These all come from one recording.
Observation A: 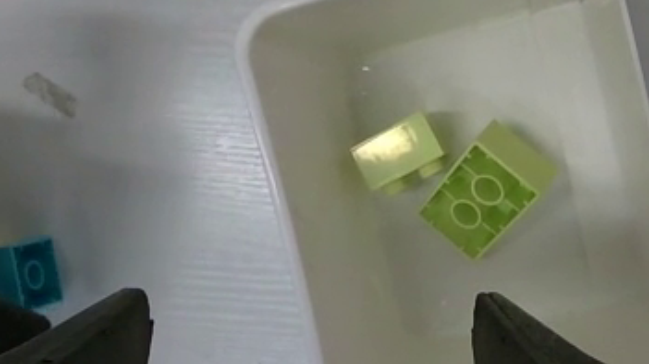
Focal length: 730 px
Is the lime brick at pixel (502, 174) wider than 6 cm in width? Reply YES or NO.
NO
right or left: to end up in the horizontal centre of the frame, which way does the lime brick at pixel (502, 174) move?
left
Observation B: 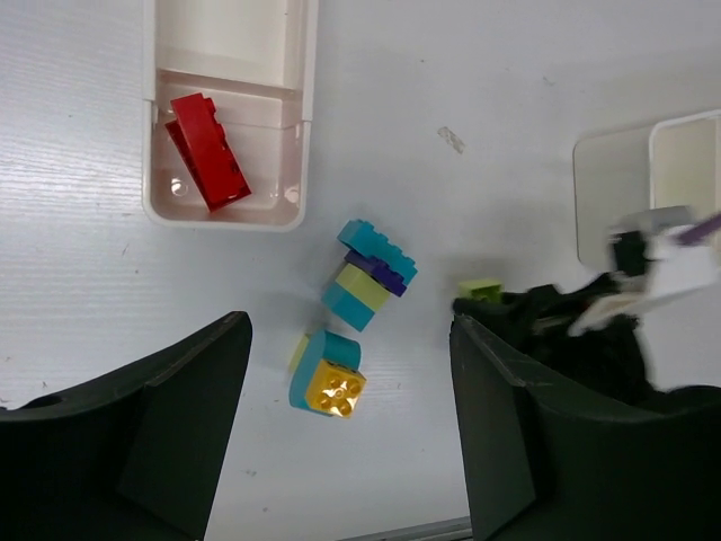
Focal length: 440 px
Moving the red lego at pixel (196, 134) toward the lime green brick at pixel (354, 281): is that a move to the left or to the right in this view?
right
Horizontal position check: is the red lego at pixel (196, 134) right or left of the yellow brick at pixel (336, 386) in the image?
left
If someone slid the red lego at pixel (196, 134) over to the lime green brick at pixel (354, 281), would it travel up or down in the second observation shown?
down
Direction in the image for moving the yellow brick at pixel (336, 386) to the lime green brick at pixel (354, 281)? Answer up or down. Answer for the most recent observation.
up
